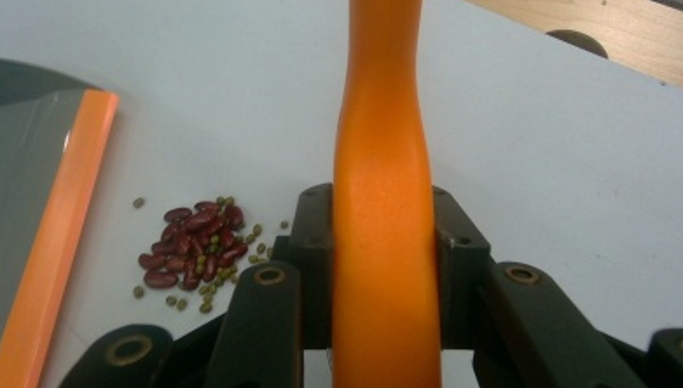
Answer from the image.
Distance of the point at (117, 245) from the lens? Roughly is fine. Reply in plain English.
I'd say 0.19m.
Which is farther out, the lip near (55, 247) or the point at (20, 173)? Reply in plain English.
The point at (20, 173) is further.
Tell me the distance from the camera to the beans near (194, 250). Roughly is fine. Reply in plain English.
The camera is 0.19m from the beans near (194, 250).
